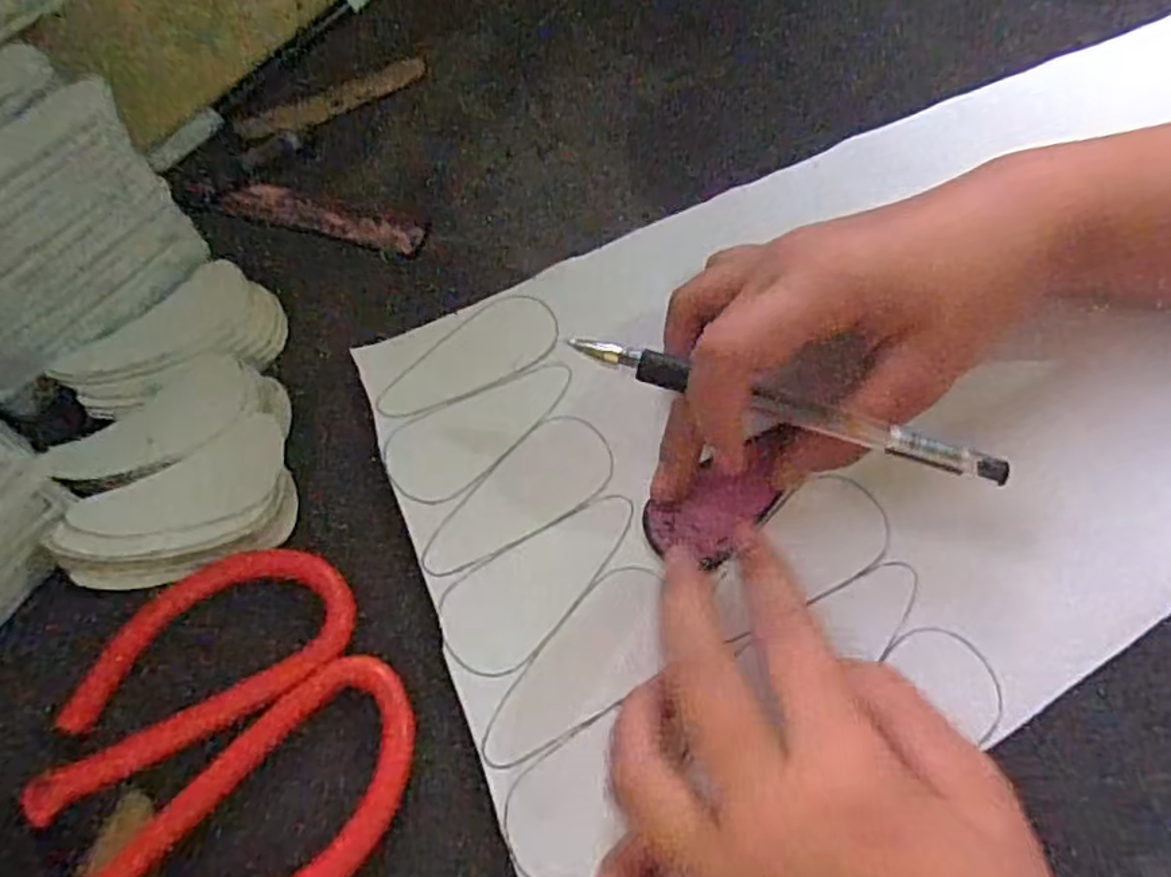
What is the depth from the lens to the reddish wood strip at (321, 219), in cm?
32.2
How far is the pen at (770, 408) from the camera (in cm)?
23.7
